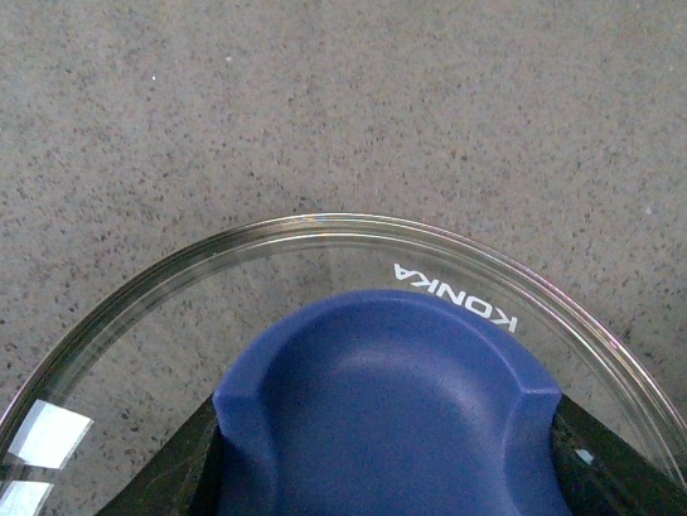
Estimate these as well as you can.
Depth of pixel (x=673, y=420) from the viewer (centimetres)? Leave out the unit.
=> 12.4
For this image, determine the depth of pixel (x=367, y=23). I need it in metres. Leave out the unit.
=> 0.314
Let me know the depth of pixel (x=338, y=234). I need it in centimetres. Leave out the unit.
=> 15.6
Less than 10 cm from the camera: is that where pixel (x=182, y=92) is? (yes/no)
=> no
